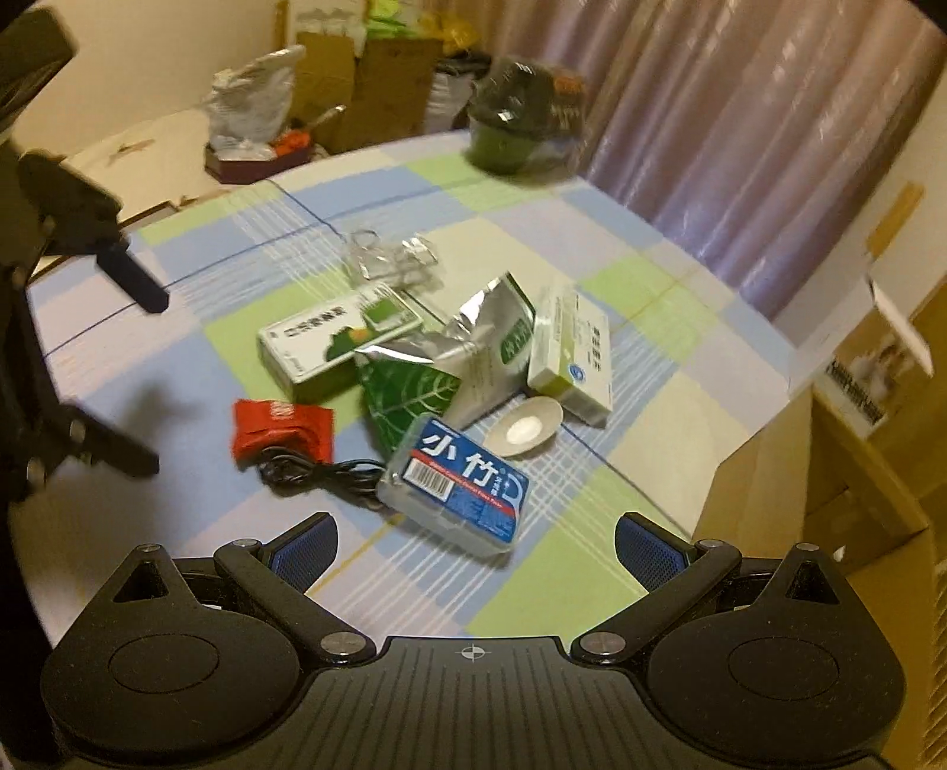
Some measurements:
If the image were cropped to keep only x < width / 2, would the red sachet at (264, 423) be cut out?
no
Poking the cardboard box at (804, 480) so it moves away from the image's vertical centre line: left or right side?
left
